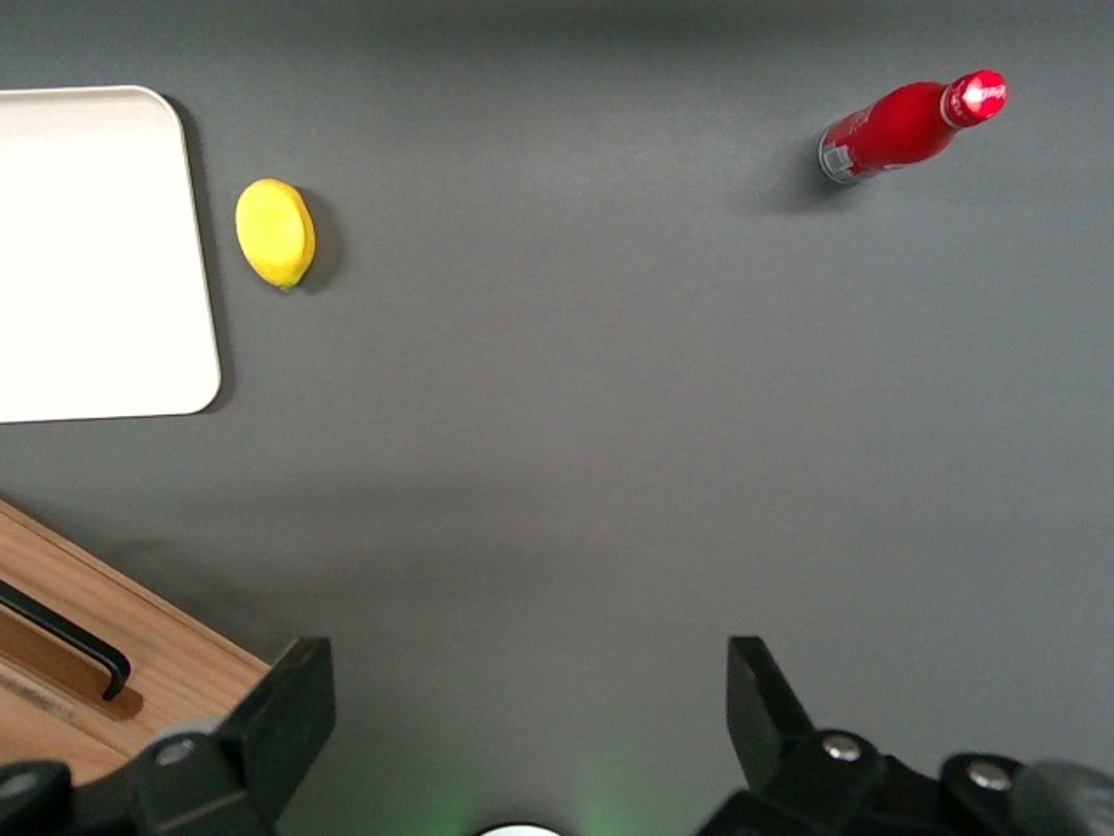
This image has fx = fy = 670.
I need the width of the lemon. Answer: about 59 mm
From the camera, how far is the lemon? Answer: about 528 mm
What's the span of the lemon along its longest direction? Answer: about 85 mm
